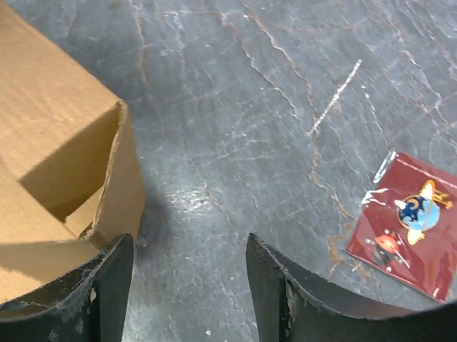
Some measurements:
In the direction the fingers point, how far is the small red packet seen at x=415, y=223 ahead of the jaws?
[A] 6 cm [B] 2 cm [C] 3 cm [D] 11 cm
[C]

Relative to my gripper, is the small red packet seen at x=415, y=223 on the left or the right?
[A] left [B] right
[B]

